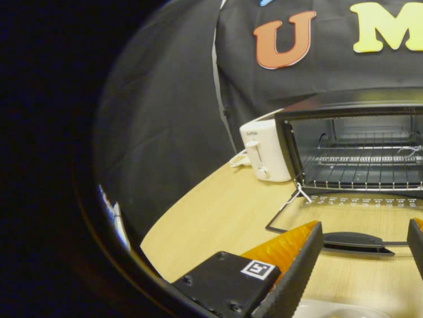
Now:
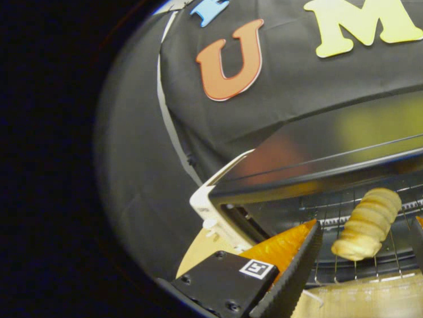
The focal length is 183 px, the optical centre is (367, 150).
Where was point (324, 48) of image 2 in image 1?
[360, 45]
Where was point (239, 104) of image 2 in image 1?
[284, 74]
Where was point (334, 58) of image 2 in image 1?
[366, 54]
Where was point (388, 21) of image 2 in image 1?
[414, 32]
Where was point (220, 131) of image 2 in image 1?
[260, 92]
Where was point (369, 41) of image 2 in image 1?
[396, 46]
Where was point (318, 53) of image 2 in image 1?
[354, 48]
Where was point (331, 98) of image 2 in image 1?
[357, 84]
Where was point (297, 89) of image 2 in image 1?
[333, 72]
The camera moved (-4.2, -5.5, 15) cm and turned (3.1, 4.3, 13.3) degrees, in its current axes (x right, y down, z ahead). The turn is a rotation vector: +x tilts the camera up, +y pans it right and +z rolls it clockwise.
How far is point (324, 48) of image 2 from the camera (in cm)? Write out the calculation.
In image 1: (360, 45)
Lens distortion: too large to triangulate
Depth by eye: about 44.6 cm
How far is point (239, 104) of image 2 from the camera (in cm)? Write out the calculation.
In image 1: (284, 74)
Lens distortion: too large to triangulate
Depth by eye: about 46.6 cm
